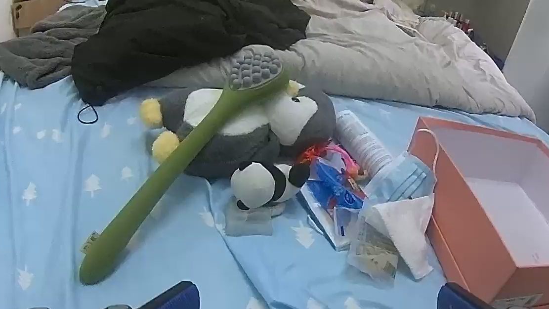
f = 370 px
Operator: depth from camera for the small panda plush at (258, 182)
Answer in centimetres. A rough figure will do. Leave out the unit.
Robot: 48
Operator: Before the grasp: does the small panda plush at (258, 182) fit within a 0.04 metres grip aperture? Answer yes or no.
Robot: no
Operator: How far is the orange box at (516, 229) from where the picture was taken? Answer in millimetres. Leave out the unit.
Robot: 621
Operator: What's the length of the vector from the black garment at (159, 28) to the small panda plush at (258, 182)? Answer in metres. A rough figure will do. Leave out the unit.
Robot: 0.42
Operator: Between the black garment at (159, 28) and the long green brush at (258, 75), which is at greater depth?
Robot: black garment
